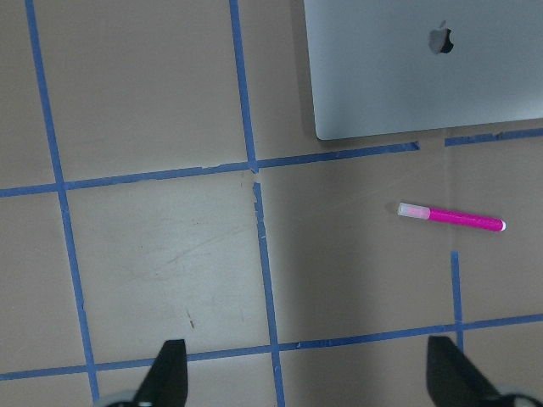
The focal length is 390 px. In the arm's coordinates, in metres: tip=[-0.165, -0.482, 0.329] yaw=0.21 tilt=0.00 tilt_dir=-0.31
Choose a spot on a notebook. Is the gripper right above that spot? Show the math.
Notebook: pixel (424, 59)
Spot straight below the gripper: (282, 221)
Error right in the image ≈ 0.168 m
Error up in the image ≈ 0.194 m
Image right, in the arm's axes = (cos(yaw), sin(yaw)) = (cos(0.21), sin(0.21)) = (0.978, 0.208)
Image up, in the arm's axes = (-sin(yaw), cos(yaw)) = (-0.208, 0.978)
Move = error right × image right + error up × image up = 0.168 × (0.978, 0.208) + 0.194 × (-0.208, 0.978) = (0.124, 0.225) m
Goal = tip + move = (-0.165, -0.482) + (0.124, 0.225) = (-0.041, -0.257) m
Distance to move = √(0.124² + 0.225²) = 0.257 m
Lined up (within 0.02 m)? 0.257 ≥ 0.02, so no
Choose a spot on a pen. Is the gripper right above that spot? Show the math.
Pen: pixel (451, 217)
Spot straight below the gripper: (282, 221)
Error right in the image ≈ 0.209 m
Error up in the image ≈ 0.005 m
Image right, in the arm's axes = (cos(yaw), sin(yaw)) = (cos(0.21), sin(0.21)) = (0.978, 0.208)
Image up, in the arm's axes = (-sin(yaw), cos(yaw)) = (-0.208, 0.978)
Move = error right × image right + error up × image up = 0.209 × (0.978, 0.208) + 0.005 × (-0.208, 0.978) = (0.203, 0.048) m
Goal = tip + move = (-0.165, -0.482) + (0.203, 0.048) = (0.038, -0.434) m
Distance to move = √(0.203² + 0.048²) = 0.209 m
Lined up (within 0.02 m)? 0.209 ≥ 0.02, so no
